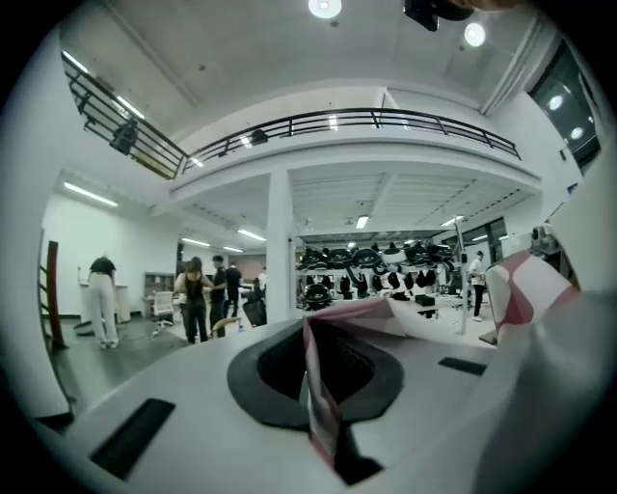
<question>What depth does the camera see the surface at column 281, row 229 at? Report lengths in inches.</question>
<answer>59 in.</answer>
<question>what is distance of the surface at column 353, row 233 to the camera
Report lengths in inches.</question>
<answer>Around 63 in.</answer>
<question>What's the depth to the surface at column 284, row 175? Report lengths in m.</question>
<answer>1.63 m, roughly.</answer>
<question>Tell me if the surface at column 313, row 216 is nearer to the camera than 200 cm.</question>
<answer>no</answer>
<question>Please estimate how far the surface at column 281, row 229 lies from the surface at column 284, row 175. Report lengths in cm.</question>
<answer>Best guess: 67 cm.</answer>
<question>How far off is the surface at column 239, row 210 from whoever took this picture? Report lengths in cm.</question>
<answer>327 cm.</answer>
